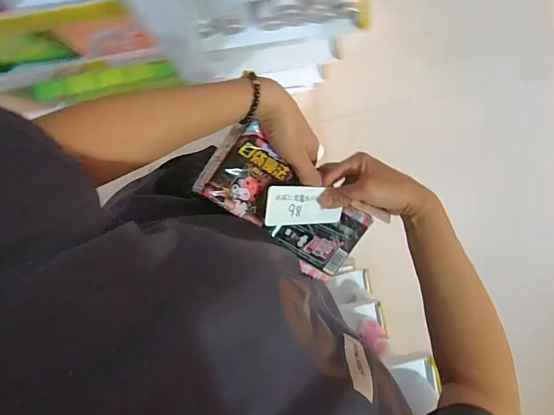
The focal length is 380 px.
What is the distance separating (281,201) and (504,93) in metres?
2.056

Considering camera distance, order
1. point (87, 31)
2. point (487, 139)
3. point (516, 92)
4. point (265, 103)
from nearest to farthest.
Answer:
point (265, 103)
point (87, 31)
point (516, 92)
point (487, 139)

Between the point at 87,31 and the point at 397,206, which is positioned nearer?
the point at 397,206

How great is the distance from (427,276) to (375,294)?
3.217 ft

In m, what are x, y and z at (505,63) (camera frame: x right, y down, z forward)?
(1.127, -0.709, 1.893)

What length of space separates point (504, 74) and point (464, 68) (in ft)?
0.684

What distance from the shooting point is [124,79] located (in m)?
0.922

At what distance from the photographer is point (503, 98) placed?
2.004 m

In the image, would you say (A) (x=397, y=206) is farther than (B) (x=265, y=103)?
Yes

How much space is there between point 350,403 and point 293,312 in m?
0.065

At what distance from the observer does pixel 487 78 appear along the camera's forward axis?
6.566ft

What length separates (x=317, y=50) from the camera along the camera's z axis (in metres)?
1.164

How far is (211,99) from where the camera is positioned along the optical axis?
1.226ft

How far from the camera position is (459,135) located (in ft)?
7.684

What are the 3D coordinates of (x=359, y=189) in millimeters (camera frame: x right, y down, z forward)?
(90, -19, 420)

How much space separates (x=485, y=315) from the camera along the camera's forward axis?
389mm

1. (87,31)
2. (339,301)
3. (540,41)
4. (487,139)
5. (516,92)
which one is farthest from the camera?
(487,139)

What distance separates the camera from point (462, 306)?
40.0 cm

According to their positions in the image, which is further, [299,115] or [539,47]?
[539,47]

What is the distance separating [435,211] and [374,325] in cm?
67.6

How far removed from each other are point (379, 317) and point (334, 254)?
66.8cm

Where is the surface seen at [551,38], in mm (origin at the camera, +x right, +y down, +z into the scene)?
(1201, -740, 1681)

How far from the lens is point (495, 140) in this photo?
86.17 inches
